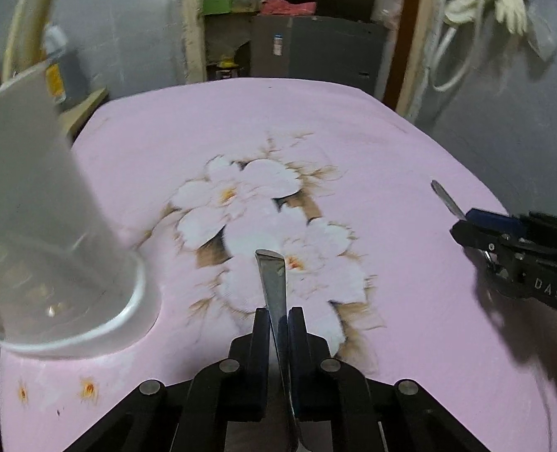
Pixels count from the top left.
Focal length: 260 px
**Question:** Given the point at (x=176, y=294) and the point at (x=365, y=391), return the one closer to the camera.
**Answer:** The point at (x=365, y=391)

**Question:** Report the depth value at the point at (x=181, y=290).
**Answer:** ~0.133 m

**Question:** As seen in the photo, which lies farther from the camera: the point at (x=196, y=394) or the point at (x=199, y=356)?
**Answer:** The point at (x=199, y=356)

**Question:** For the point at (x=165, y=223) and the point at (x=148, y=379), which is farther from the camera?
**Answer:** The point at (x=165, y=223)

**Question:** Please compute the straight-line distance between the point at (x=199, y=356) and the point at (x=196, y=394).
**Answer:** ~0.057 m

